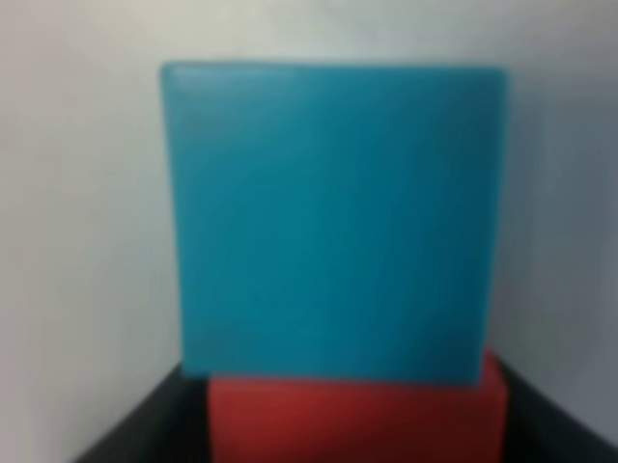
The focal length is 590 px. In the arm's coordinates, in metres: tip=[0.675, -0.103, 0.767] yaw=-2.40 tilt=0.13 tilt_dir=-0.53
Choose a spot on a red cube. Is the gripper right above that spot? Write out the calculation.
Red cube: at (358, 421)
Where the gripper would land: (323, 378)
Offset right in the image: about 0.005 m
Offset up in the image: about 0.007 m (measured parallel to the ground, though from here the point appears below the landing spot)
Image right, in the arm's axes = (cos(yaw), sin(yaw)) = (cos(-2.40), sin(-2.40)) = (-0.737, -0.675)
Image up, in the arm's axes = (-sin(yaw), cos(yaw)) = (0.675, -0.737)
Move = offset right * image right + offset up * image up = 0.005 * (-0.737, -0.675) + 0.007 * (0.675, -0.737) = (0.001, -0.009) m
Target = tip + move = (0.675, -0.103) + (0.001, -0.009) = (0.676, -0.112) m
Distance to move = sqrt(0.001^2 + (-0.009)^2) = 0.009 m
Lined up (within 0.02 m)? 0.009 < 0.02, so yes
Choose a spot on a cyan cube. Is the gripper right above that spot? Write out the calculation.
Cyan cube: at (333, 222)
Where the gripper would land: (323, 378)
Offset right in the image: about 0.000 m
Offset up in the image: about 0.040 m
Image right, in the arm's axes = (cos(yaw), sin(yaw)) = (cos(-2.40), sin(-2.40)) = (-0.737, -0.675)
Image up, in the arm's axes = (-sin(yaw), cos(yaw)) = (0.675, -0.737)
Move = offset right * image right + offset up * image up = 0.000 * (-0.737, -0.675) + 0.040 * (0.675, -0.737) = (0.027, -0.029) m
Target = tip + move = (0.675, -0.103) + (0.027, -0.029) = (0.702, -0.132) m
Distance to move = sqrt(0.027^2 + (-0.029)^2) = 0.040 m
Lined up (within 0.02 m)? 0.040 >= 0.02, so no
